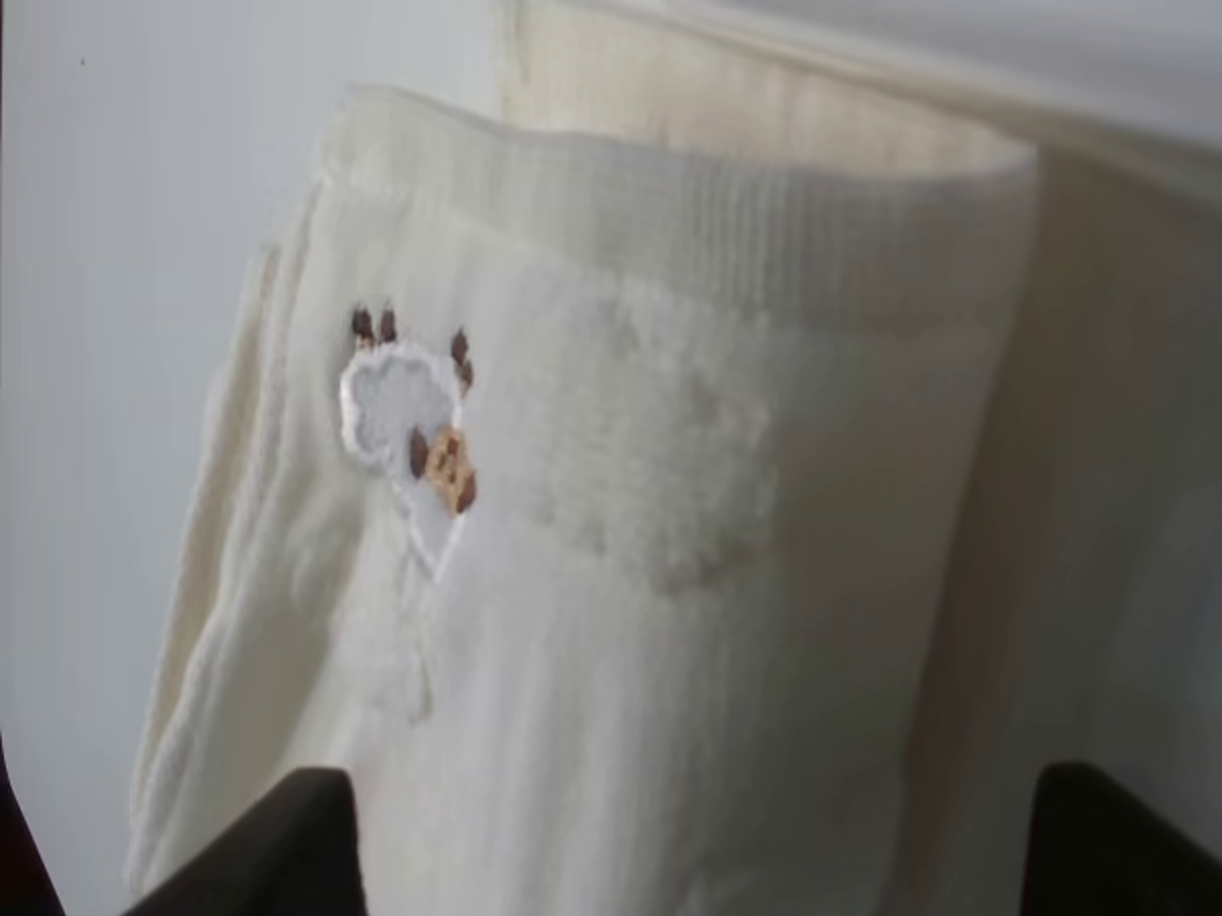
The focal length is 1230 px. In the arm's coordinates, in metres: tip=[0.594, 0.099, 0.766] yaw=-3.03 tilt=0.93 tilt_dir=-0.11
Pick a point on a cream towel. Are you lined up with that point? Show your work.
Cream towel: pixel (669, 611)
Spot straight below the gripper: (678, 797)
Gap right in the image ~ 0.000 m
Gap up in the image ~ 0.019 m
Image right, in the arm's axes = (cos(yaw), sin(yaw)) = (cos(-3.03), sin(-3.03)) = (-0.994, -0.111)
Image up, in the arm's axes = (-sin(yaw), cos(yaw)) = (0.111, -0.994)
Move = gap right * image right + gap up * image up = 0.000 * (-0.994, -0.111) + 0.019 * (0.111, -0.994) = (0.002, -0.019) m
New position = tip + move = (0.594, 0.099) + (0.002, -0.019) = (0.596, 0.080) m
Length of the move = sqrt(0.002**2 + (-0.019)**2) = 0.019 m
Lined up (within 0.02 m)? 0.019 < 0.02, so yes
